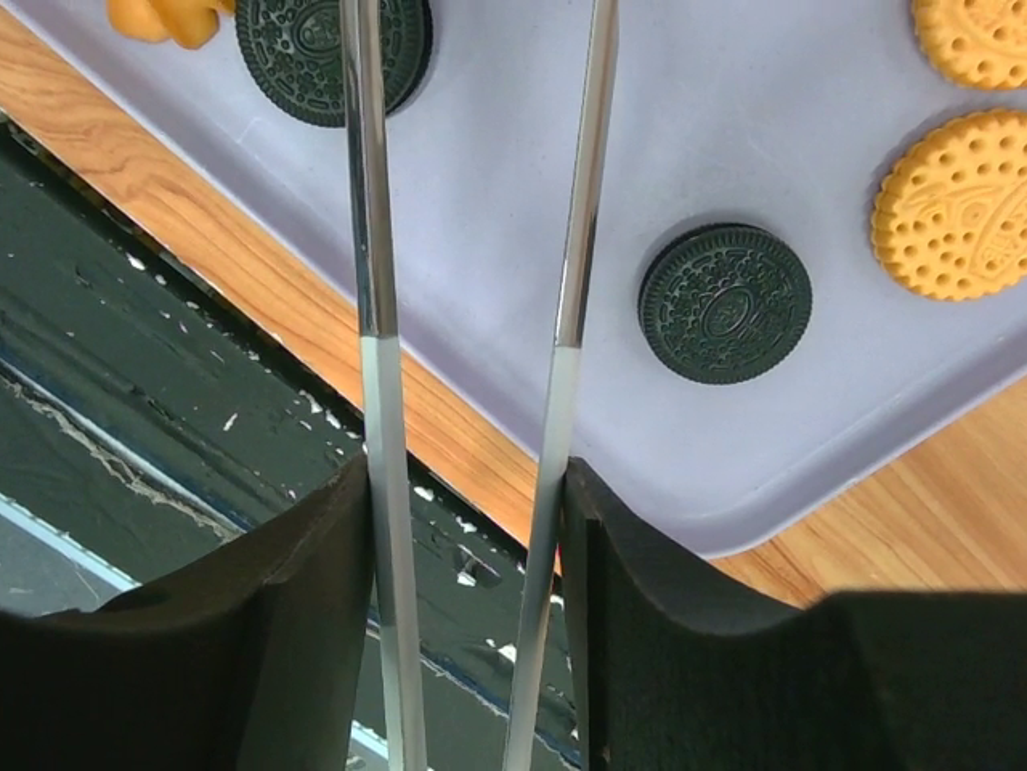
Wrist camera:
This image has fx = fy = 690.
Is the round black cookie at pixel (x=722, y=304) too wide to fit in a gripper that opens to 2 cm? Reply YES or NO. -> YES
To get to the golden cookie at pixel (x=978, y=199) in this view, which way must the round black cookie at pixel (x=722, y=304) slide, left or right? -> right
